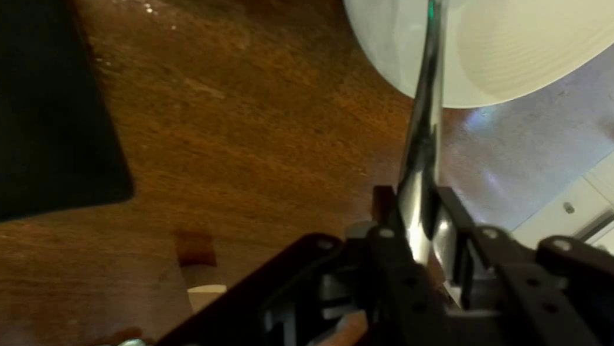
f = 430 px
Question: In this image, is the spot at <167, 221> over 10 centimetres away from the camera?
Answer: Yes

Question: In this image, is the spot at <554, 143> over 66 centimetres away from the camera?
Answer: No

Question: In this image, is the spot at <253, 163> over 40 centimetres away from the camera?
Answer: No

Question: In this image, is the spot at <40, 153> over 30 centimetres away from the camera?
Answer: No

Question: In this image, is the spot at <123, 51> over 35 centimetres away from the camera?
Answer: No

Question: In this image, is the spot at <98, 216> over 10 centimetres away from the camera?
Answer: Yes

